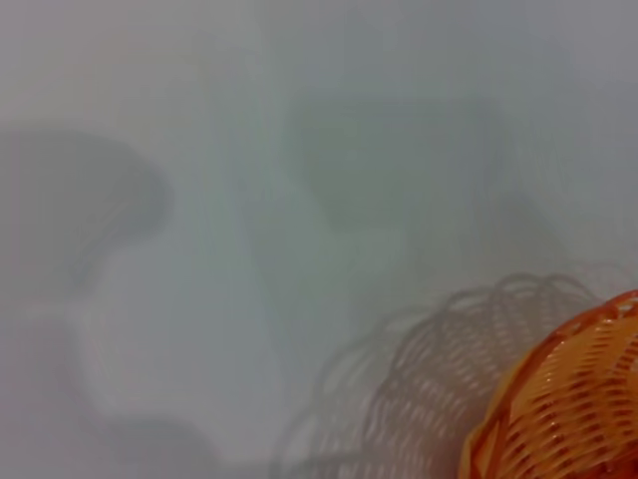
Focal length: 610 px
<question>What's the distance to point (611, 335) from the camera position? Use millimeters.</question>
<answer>Maybe 232 millimeters.</answer>
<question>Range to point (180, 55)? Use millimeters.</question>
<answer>It's 208 millimeters away.</answer>
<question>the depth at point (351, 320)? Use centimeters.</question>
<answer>Close to 21.7 centimeters.</answer>
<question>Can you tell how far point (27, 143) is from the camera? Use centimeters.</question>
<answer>Around 17.7 centimeters.</answer>
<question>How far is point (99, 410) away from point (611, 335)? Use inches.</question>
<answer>roughly 7.2 inches</answer>
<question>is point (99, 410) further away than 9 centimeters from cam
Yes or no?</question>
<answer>Yes</answer>
